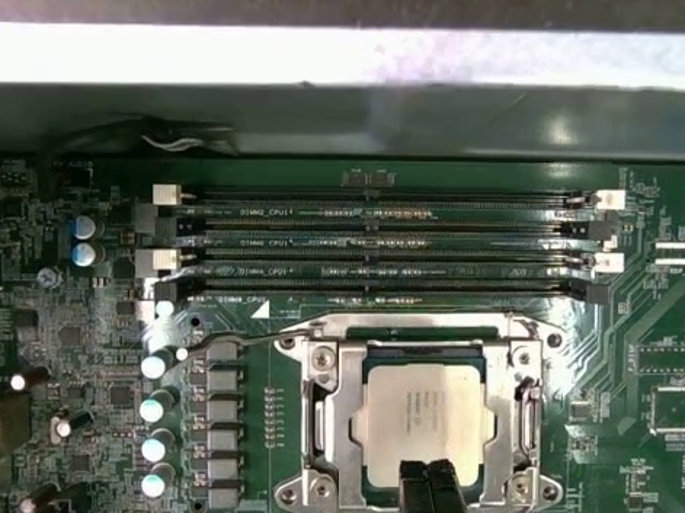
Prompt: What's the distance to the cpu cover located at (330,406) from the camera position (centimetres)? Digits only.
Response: 19.6

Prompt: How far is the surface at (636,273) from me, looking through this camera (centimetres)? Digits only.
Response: 19.8

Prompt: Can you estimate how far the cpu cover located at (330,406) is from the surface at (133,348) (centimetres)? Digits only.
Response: 7.1

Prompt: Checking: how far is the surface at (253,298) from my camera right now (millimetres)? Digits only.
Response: 202

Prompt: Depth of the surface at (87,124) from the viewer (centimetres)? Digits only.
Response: 15.7

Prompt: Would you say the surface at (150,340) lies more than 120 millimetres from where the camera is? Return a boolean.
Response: True

